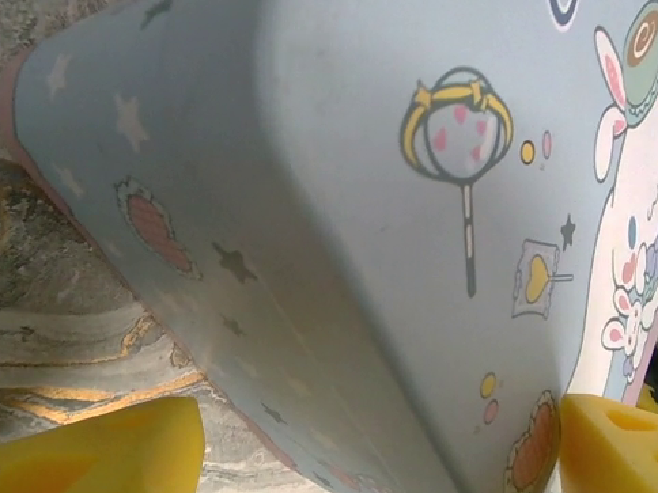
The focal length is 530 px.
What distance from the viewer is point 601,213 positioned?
0.097 m

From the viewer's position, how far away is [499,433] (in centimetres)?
7.9

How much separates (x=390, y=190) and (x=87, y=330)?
7.7cm

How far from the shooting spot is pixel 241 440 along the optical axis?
13.9cm

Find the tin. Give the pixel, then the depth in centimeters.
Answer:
(335, 171), 5.1 centimeters

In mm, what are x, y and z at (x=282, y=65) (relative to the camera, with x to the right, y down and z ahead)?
(-4, -16, 47)

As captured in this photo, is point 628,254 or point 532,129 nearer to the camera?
point 532,129

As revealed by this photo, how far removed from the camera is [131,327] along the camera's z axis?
113mm

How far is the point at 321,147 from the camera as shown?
0.165 feet

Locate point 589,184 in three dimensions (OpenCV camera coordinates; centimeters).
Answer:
(4.5, -1.1, 9.0)

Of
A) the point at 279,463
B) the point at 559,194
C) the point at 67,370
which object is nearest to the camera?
the point at 559,194

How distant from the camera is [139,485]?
0.243 feet

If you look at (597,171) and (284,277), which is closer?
(284,277)

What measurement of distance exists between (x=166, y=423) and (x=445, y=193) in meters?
0.055

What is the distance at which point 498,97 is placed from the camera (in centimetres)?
6.6

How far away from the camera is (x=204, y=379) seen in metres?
0.128

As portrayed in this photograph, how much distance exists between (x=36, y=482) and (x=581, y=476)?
78mm

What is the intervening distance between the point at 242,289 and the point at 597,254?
0.222 feet
